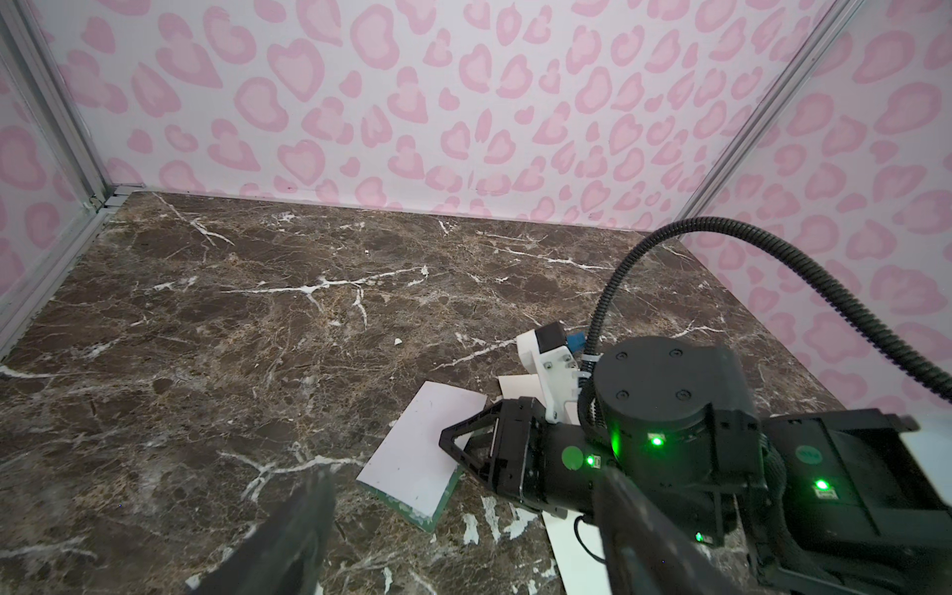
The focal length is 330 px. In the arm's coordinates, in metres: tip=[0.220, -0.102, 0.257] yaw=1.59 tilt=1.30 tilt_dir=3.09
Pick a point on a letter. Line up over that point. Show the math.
Letter: pixel (420, 452)
Where the gripper would land: below the image
Gap right in the image ≈ 0.019 m
Gap up in the image ≈ 0.116 m
Image right, in the arm's axes = (cos(yaw), sin(yaw)) = (cos(1.59), sin(1.59)) = (-0.019, 1.000)
Image up, in the arm's axes = (-sin(yaw), cos(yaw)) = (-1.000, -0.019)
Move = gap right * image right + gap up * image up = 0.019 * (-0.019, 1.000) + 0.116 * (-1.000, -0.019) = (-0.116, 0.017) m
Goal = tip + move = (0.220, -0.102) + (-0.116, 0.017) = (0.104, -0.085) m
Length of the move = sqrt((-0.116)^2 + 0.017^2) = 0.117 m
Already lined up (within 0.02 m)? 0.117 >= 0.02, so no
